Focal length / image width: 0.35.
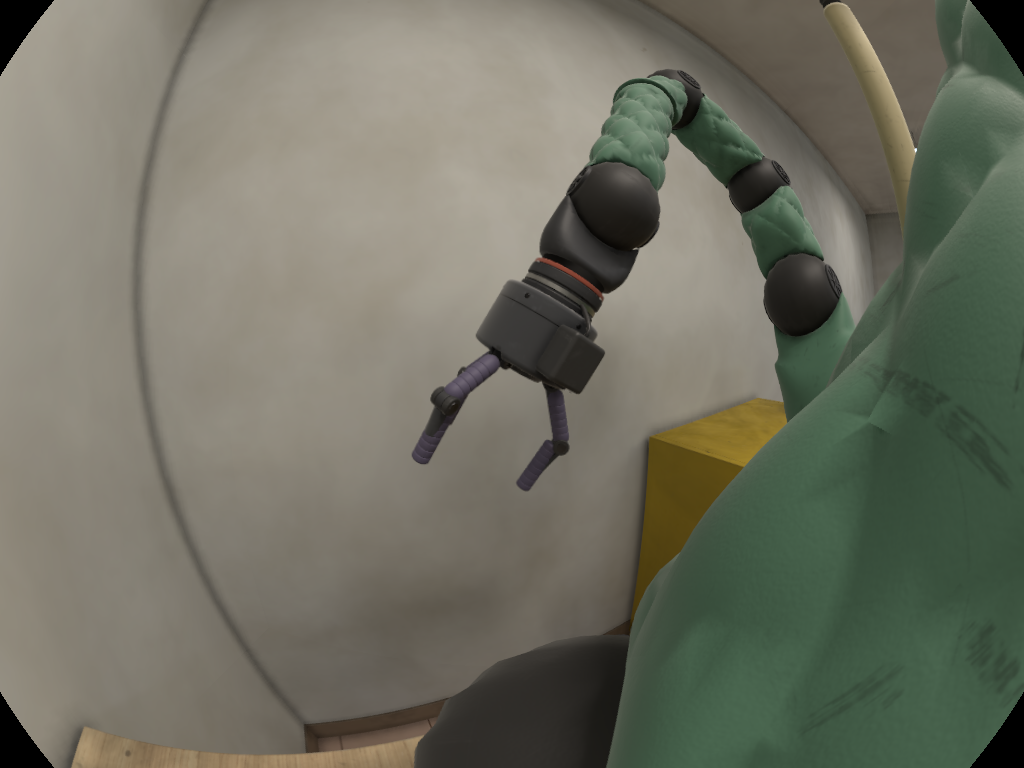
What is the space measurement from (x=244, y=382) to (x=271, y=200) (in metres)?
0.371

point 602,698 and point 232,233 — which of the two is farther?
point 232,233

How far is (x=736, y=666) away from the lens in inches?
0.73

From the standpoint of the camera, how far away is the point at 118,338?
1.232ft

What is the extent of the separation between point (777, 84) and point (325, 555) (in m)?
3.074

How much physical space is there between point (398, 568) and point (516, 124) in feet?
3.718

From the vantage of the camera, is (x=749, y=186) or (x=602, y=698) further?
(x=749, y=186)

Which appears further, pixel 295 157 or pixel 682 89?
pixel 295 157

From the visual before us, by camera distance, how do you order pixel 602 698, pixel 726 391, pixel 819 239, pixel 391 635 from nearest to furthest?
pixel 602 698, pixel 391 635, pixel 726 391, pixel 819 239

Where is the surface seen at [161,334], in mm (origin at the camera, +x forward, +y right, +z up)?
(477, -709, 100)

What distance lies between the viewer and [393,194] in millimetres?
656

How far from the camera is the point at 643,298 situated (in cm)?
97.6

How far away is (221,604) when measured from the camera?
1.840ft

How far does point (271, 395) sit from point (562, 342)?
63.5cm

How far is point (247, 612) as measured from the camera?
0.592 meters

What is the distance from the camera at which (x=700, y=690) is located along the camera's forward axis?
0.062ft

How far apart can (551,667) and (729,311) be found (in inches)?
56.78

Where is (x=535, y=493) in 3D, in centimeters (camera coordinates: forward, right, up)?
(89.5, 6.0, -28.1)

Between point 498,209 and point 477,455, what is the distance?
1.865 ft

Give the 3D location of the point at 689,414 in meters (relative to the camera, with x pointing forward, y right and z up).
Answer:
(1.132, 0.610, -0.105)

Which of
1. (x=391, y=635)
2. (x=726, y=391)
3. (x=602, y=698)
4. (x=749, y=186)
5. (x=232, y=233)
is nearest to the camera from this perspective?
(x=602, y=698)

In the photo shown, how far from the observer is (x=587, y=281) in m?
0.246

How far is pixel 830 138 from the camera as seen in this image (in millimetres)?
1568
